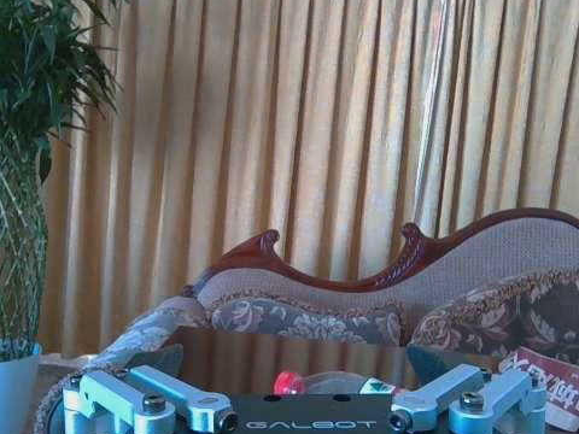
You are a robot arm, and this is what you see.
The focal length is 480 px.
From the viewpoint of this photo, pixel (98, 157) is 244.3cm away.
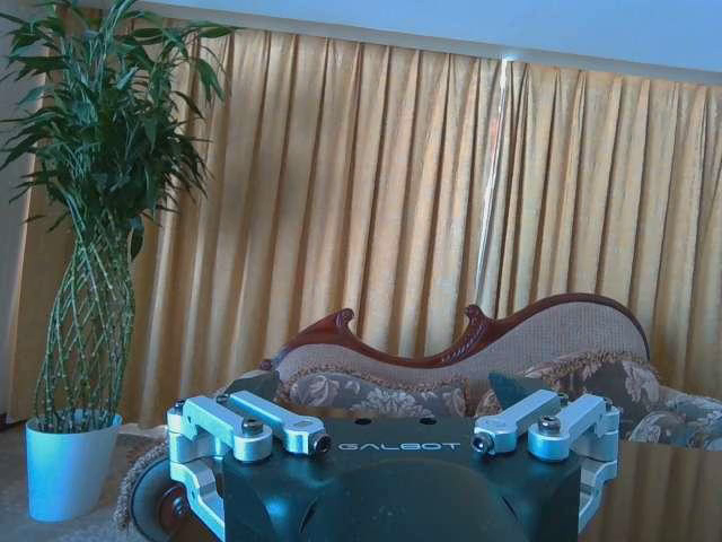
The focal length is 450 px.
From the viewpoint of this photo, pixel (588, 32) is 202.2cm away.
